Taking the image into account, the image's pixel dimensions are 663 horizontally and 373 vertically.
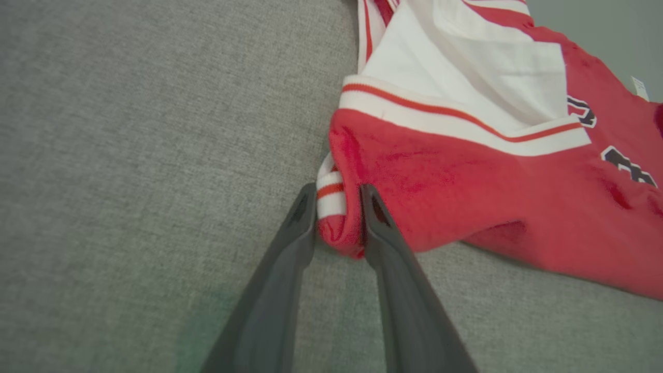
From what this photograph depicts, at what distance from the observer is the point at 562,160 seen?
145 millimetres

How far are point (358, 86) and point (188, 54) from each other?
7.6 cm

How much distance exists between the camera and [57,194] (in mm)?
79

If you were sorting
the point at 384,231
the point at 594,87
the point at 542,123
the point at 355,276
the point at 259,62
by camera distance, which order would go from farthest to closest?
the point at 594,87 → the point at 542,123 → the point at 259,62 → the point at 355,276 → the point at 384,231

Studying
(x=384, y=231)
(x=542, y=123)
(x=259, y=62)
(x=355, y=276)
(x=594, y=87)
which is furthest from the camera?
(x=594, y=87)

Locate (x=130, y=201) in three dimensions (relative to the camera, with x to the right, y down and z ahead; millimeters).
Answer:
(-68, 8, 85)

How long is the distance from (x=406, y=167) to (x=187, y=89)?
98 millimetres

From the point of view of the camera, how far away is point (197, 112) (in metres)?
0.101

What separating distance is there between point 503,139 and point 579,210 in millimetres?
62

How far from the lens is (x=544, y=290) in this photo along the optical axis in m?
0.123

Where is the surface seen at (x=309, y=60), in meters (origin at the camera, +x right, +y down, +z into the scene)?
(-0.010, -0.060, 0.128)

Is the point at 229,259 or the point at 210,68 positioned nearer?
the point at 229,259

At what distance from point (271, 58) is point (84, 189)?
9.1cm

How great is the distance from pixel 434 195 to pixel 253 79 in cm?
9.5

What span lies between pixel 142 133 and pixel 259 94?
48 millimetres

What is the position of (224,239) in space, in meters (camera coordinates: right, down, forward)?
(-0.038, 0.022, 0.089)

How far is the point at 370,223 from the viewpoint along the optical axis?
7.9 centimetres

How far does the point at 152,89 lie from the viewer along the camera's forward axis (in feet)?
0.326

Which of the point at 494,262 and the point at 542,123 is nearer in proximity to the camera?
the point at 494,262

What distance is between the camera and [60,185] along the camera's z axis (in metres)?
0.080

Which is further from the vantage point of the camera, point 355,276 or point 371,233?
point 355,276

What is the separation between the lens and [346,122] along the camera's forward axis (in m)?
0.103

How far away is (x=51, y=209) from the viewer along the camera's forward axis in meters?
0.077
